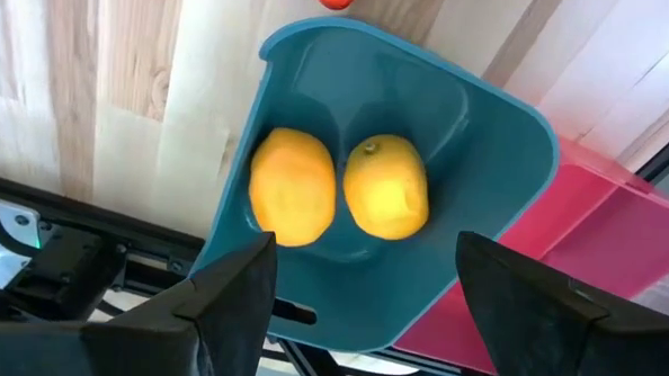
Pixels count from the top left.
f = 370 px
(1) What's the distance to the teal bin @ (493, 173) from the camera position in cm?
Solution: The depth is 21cm.
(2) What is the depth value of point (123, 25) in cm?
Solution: Point (123, 25) sits about 21cm away.
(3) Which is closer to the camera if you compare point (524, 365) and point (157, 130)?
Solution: I'd say point (524, 365).
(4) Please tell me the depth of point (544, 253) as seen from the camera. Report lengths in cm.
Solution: Close to 31cm.
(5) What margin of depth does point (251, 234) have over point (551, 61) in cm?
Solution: Approximately 6cm.
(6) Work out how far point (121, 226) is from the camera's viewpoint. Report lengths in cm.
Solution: Around 29cm.
